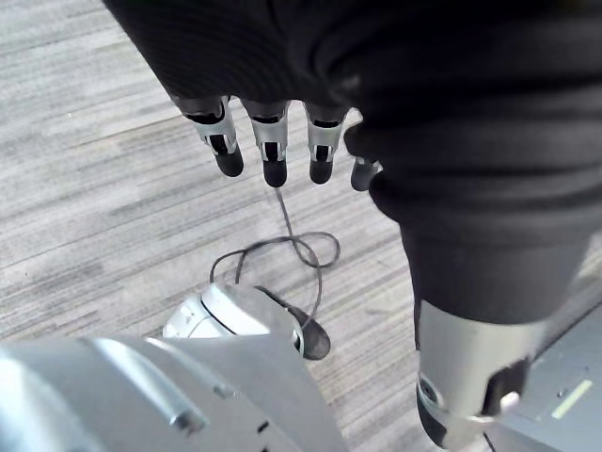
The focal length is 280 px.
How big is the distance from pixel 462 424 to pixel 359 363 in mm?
500

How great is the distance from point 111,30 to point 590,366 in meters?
1.15

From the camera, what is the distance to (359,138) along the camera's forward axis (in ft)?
0.22

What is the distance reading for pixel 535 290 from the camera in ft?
0.20

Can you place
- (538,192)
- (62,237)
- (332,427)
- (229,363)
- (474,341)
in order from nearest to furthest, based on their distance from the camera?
(538,192)
(474,341)
(229,363)
(332,427)
(62,237)

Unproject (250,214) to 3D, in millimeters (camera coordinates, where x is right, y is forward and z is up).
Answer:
(-121, 588, 43)

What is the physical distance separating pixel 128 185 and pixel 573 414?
85.1cm

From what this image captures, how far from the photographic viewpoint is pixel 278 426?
121 mm

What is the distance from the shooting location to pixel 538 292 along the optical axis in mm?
62

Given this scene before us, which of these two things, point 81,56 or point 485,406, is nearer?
point 485,406

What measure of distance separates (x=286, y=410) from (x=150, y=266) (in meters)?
0.49

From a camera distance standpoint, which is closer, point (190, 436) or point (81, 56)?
point (190, 436)

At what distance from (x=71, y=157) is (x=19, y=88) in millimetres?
184

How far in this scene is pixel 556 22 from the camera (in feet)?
0.13

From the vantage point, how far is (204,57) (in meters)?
0.08

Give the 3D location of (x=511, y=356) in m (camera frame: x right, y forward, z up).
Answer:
(0.054, 0.075, -0.032)

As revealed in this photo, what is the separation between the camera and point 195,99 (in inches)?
4.27

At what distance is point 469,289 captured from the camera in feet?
0.22

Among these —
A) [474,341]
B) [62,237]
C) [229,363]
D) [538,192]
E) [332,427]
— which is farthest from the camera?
[62,237]

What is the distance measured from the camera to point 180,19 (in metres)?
0.07

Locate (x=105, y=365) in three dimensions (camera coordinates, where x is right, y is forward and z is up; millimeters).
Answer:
(-64, 90, -41)

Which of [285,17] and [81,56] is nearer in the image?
[285,17]

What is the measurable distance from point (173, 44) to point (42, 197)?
2.094 ft
